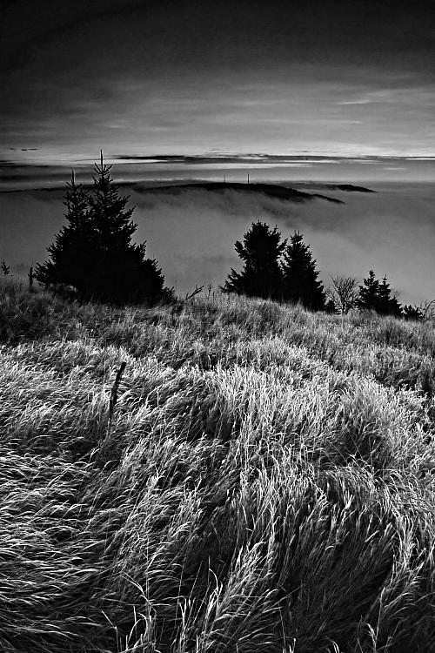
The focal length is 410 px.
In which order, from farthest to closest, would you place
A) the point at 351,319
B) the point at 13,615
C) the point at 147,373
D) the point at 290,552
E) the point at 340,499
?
1. the point at 351,319
2. the point at 147,373
3. the point at 340,499
4. the point at 290,552
5. the point at 13,615

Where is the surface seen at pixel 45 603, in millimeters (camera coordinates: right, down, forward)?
(-688, 1110, 1660)

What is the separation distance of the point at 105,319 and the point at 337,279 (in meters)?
32.3

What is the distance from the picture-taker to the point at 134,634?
1628mm

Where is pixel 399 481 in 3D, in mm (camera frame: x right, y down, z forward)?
(1182, 1007, 2688)

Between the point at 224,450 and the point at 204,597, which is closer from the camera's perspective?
the point at 204,597

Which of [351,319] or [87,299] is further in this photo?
[351,319]

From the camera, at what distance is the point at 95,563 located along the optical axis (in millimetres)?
1748

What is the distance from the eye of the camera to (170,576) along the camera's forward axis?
1.77m

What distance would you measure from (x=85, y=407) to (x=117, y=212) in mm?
15003

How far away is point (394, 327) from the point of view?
9.39 meters

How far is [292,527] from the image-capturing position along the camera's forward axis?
2.13 metres

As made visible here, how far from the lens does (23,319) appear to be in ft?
20.4

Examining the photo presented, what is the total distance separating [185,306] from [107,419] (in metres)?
6.36

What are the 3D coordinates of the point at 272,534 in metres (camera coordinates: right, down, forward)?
(0.26, 0.98, 1.96)

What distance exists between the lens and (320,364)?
5.29 m

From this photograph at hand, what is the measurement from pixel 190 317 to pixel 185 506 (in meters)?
5.87

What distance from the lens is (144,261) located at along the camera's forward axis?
17.9m

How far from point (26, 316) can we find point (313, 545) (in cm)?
560

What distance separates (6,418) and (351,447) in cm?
246

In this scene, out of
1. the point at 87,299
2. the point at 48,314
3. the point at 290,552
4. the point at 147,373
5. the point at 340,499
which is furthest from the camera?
the point at 87,299

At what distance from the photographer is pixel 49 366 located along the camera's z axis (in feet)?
13.6

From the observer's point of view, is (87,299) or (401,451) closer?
(401,451)
